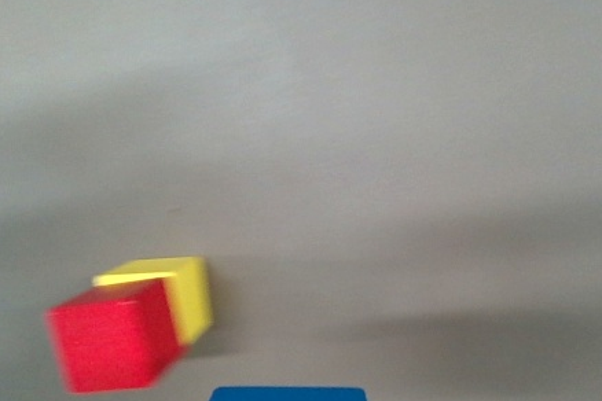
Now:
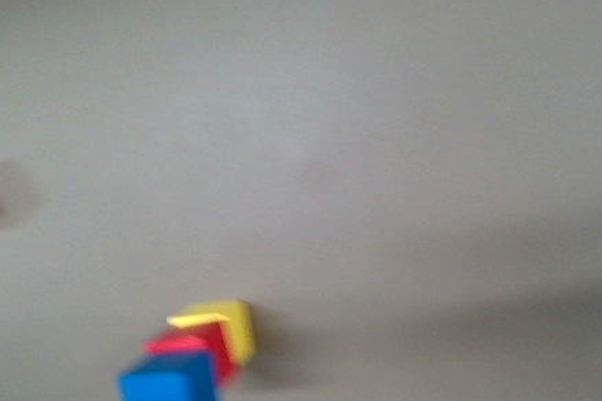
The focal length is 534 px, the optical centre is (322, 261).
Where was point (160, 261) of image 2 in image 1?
[85, 196]
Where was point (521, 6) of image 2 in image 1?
out of view
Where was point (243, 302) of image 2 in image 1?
[198, 257]
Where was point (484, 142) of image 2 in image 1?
[545, 46]
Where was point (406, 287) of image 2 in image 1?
[421, 245]
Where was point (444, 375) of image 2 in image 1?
[464, 366]
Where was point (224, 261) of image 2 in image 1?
[174, 199]
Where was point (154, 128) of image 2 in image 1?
[82, 5]
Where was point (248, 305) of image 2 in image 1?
[204, 261]
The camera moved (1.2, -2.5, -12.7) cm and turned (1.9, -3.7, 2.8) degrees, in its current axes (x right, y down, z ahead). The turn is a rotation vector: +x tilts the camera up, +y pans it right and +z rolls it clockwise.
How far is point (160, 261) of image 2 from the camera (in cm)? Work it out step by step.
Same point in image 1: (85, 196)
Lens distortion: small
With the camera's turn undone = (85, 196) rotated by (-1.9, 3.7, -2.8) degrees = (123, 226)
Parallax in x = 123 - 160 = -37 px
Pixels from centre = 123 - 322 = -199 px
Depth = (focal length · move right - pixels from centre · move ahead) / parallax = (534 · 1.2 - (-199) · (-12.7)) / (-37) = (640.8 - 2527.3) / (-37) = -1886.5 / (-37) = 51.0 cm
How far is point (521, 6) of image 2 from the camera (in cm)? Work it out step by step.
Same point in image 1: out of view, so can't triangulate
Depth by eye ≈ 40.5 cm
